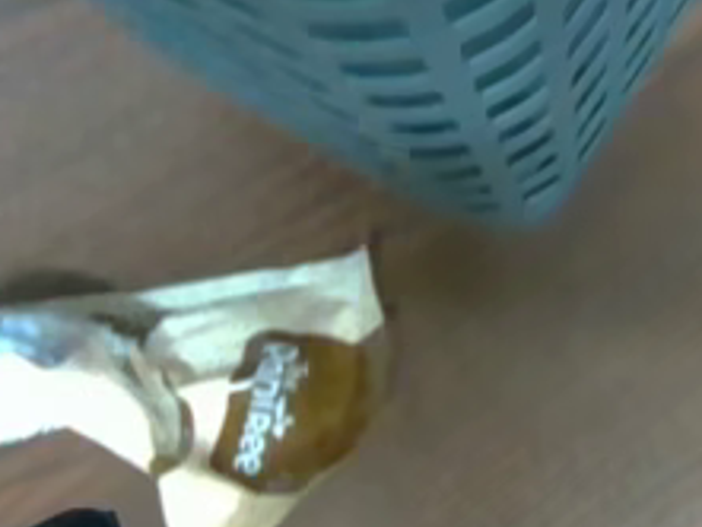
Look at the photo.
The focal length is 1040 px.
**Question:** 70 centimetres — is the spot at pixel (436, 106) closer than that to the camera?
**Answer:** yes

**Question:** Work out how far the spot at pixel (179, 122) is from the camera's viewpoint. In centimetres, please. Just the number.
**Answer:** 51.2

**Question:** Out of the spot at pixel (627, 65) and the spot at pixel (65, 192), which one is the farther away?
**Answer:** spot at pixel (65, 192)

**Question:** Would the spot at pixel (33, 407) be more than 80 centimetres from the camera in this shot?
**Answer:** no

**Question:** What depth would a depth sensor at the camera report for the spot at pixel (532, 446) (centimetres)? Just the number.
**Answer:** 41.4

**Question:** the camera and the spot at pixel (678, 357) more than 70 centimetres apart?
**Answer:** no

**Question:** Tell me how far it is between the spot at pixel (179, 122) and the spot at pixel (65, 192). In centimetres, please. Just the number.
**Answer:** 5.9

